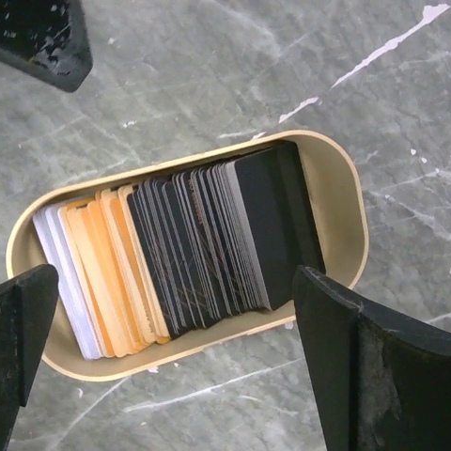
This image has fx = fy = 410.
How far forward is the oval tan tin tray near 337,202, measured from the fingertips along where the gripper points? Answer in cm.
about 8.5 cm

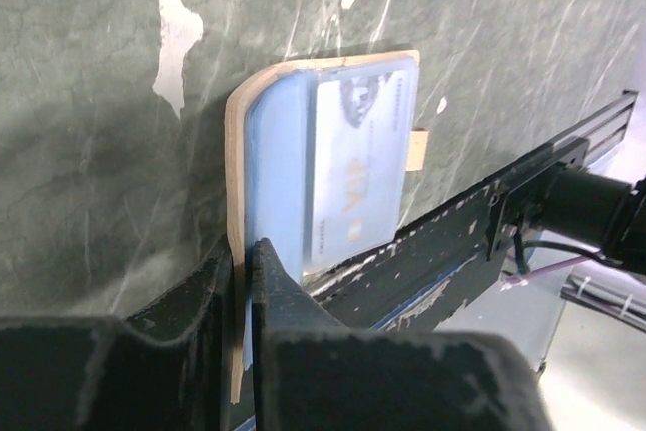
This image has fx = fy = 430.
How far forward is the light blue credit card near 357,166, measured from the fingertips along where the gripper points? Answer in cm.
about 5.7 cm

